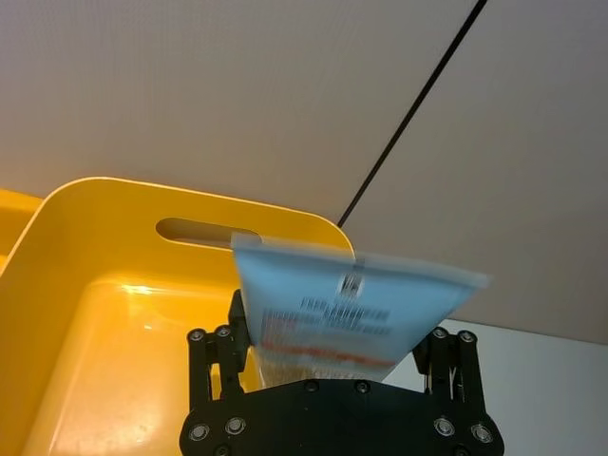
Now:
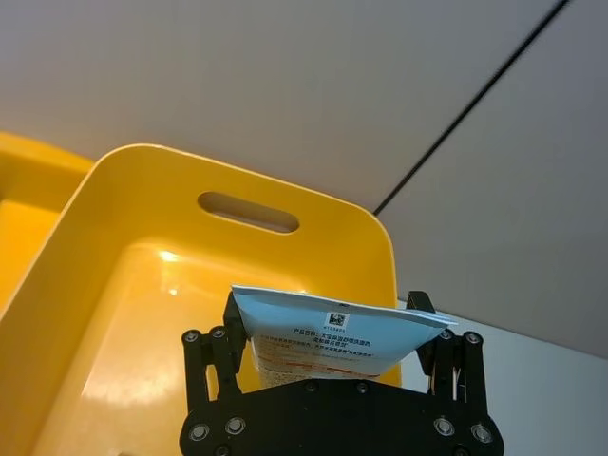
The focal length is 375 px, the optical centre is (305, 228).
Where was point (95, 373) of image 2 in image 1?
[64, 421]
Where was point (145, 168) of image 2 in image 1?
[99, 201]
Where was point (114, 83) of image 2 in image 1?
[57, 118]
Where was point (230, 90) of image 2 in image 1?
[176, 115]
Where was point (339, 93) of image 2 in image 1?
[282, 107]
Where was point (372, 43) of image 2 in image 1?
[307, 57]
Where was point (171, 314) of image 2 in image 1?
[141, 348]
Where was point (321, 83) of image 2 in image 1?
[264, 99]
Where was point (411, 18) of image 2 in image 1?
[339, 31]
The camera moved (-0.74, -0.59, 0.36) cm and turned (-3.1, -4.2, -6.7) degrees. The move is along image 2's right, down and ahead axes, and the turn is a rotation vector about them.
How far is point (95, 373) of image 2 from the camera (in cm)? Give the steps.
In image 1: (64, 421)
Lens distortion: small
Corrected for the turn = (64, 421) rotated by (3.1, 4.2, 6.7) degrees = (88, 363)
Disparity in y = 363 - 373 = -10 px
Pixels from centre = 363 - 228 = 135 px
Depth = (focal length · move down - pixels from centre · move ahead) / disparity = (375 · (-0.59) - 135 · 0.36) / (-10) = (-221.25 - 48.6) / (-10) = -269.85 / (-10) = 27.0 cm
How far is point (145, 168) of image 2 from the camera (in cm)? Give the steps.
In image 1: (99, 201)
Lens distortion: small
Corrected for the turn = (99, 201) rotated by (3.1, 4.2, 6.7) degrees = (138, 160)
Disparity in y = 160 - 168 = -8 px, too small to triangulate
Estimated depth ≈ 25.5 cm
